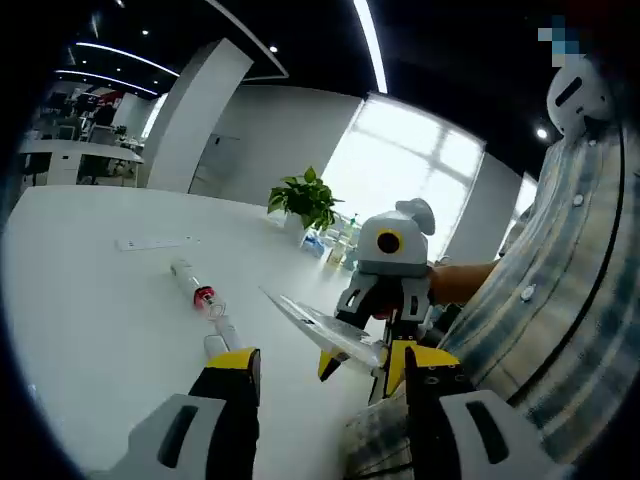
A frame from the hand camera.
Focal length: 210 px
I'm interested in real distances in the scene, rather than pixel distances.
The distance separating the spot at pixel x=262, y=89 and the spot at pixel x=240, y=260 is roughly 3.6 metres.
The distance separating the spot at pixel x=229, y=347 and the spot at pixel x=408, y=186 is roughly 2.5 metres.
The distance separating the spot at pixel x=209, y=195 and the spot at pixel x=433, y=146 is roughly 3.4 metres.
